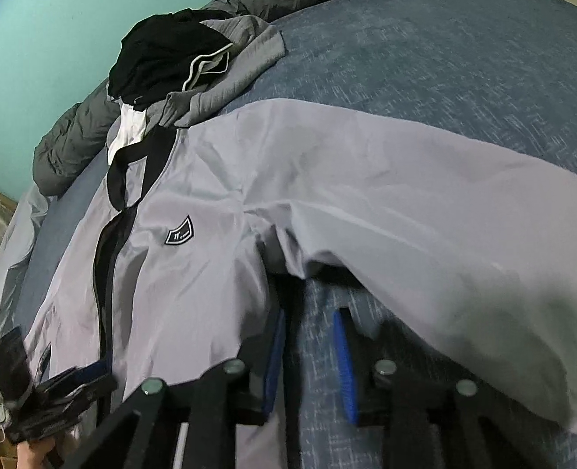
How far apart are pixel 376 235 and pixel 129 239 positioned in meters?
0.304

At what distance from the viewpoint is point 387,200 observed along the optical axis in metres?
0.165

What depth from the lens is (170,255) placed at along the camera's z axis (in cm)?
25.5

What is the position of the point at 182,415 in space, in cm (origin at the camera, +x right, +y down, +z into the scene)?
(-3.5, 5.7, 6.6)

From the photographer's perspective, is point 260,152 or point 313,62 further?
point 313,62

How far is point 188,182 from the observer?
0.286 m

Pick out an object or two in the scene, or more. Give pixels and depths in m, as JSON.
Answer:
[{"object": "sleeve", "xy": [441, 209], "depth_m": 0.144}]

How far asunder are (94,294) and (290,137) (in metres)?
0.329

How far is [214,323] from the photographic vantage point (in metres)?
0.178

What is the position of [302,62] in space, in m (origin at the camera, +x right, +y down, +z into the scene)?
(0.019, -0.285, 0.380)

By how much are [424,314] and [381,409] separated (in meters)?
0.079

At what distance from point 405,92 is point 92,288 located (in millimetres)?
475

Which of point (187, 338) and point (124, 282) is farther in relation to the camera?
point (124, 282)

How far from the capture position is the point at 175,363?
184 mm

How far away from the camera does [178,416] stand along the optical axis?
0.066 metres

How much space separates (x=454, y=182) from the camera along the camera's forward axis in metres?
0.150

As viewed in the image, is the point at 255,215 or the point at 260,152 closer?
the point at 255,215

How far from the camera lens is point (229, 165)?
0.267 metres
